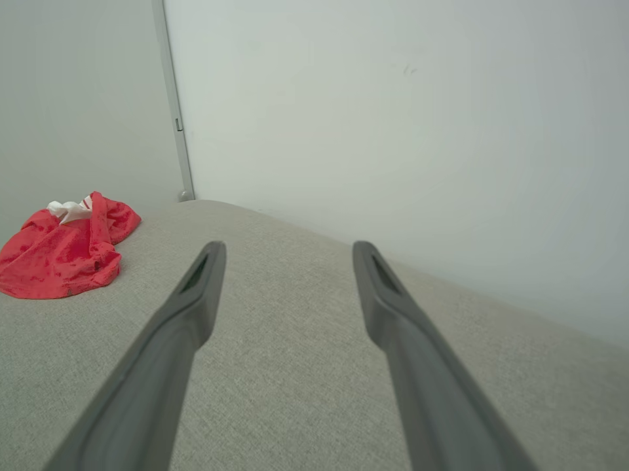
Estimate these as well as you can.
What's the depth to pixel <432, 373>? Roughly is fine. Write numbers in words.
Three inches.
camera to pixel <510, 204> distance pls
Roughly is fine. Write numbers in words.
Twenty inches.
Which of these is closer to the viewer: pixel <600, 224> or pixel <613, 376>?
Pixel <613, 376>.
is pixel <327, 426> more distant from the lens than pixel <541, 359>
No.
